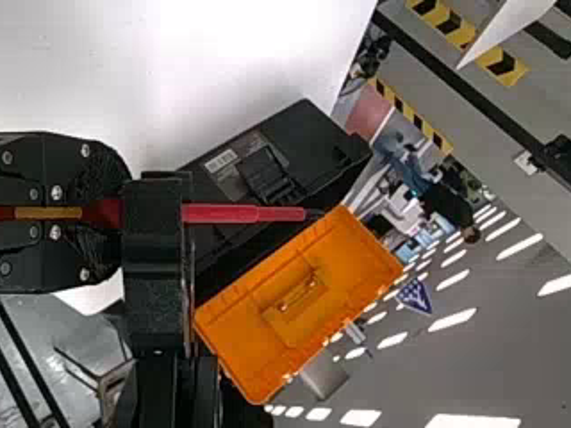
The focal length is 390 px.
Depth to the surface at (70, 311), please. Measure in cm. Close to 245.8 cm.
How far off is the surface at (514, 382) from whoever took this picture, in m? It's roughly 4.535 m from the lens.
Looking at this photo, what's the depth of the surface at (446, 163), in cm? Around 777.9 cm.
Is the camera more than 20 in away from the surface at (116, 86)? No.
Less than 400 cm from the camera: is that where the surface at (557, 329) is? No.
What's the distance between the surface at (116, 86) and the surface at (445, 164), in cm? Somewhere around 814.2 cm.
